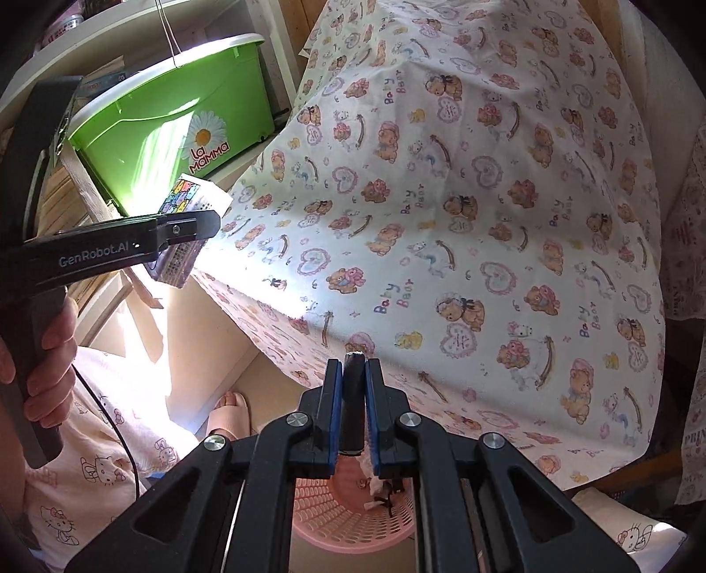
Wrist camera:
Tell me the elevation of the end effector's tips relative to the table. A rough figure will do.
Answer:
approx. 2 inches
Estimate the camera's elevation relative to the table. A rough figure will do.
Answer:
approx. 7 inches
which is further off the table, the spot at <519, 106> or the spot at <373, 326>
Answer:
the spot at <519, 106>
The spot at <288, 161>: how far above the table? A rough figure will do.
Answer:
approx. 2 inches
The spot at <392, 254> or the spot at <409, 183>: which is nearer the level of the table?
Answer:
the spot at <392, 254>
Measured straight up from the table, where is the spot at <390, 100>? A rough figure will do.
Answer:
approx. 5 inches
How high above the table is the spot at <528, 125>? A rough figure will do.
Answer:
approx. 4 inches
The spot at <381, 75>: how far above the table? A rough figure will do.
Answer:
approx. 6 inches
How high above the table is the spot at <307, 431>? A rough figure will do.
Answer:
approx. 4 inches
